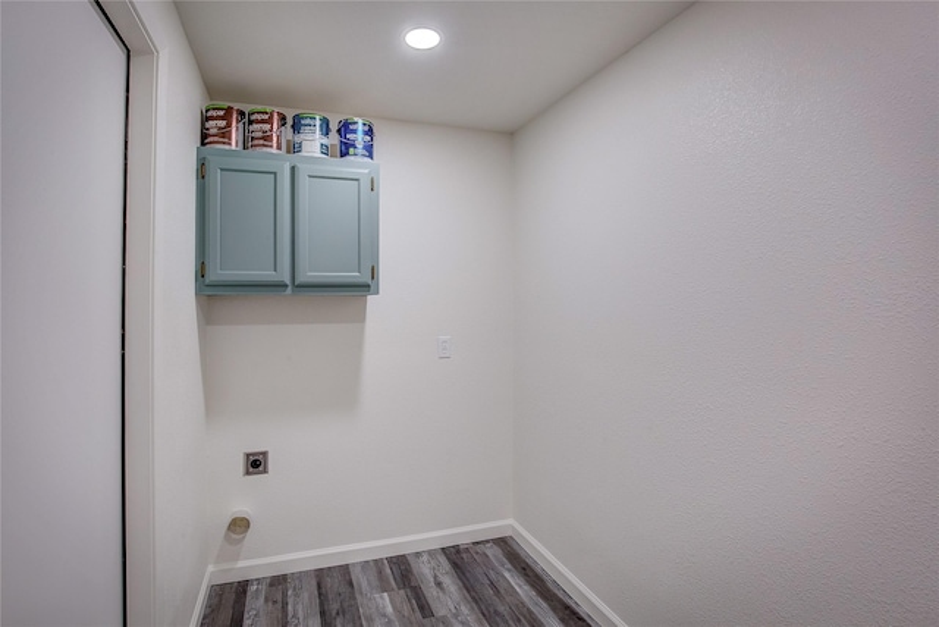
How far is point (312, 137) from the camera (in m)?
2.29
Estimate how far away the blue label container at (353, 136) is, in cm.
237.3
